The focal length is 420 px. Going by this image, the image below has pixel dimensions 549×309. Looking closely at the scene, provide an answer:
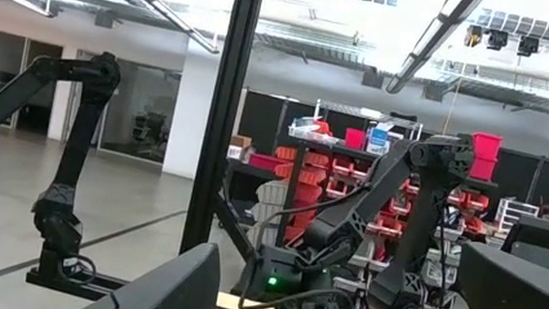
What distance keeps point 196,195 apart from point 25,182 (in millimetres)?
4781

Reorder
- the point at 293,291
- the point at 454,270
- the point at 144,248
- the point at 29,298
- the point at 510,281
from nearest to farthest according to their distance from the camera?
1. the point at 510,281
2. the point at 293,291
3. the point at 454,270
4. the point at 29,298
5. the point at 144,248

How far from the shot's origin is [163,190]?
5.236 meters

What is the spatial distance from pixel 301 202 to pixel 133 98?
11.823ft

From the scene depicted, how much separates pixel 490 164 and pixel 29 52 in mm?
5378

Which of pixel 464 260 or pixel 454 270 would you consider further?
pixel 454 270

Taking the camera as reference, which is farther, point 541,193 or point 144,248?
point 541,193

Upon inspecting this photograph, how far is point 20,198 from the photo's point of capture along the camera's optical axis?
416.6 cm

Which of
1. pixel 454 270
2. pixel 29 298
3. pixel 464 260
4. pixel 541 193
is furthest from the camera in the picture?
pixel 541 193

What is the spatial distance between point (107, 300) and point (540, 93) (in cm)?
537.6

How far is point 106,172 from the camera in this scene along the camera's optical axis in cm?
537.5

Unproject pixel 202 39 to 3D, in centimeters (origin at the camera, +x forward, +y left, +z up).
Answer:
(536.1, 88.8, 141.2)

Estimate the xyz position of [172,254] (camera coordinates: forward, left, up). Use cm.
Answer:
(342.4, 83.3, -81.8)

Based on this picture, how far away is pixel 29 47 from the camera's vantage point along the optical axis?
535.1cm

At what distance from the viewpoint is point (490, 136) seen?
2.190 meters

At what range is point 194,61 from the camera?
5568 millimetres

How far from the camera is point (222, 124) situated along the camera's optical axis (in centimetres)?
68.4

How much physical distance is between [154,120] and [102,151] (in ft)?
2.750

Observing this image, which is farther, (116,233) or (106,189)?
(106,189)

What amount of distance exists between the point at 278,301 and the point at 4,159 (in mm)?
6022

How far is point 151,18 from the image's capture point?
5.337 m

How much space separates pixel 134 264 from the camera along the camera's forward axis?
3.039 m

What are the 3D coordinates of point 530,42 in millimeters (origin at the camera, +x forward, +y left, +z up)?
(4041, -2509, 1101)
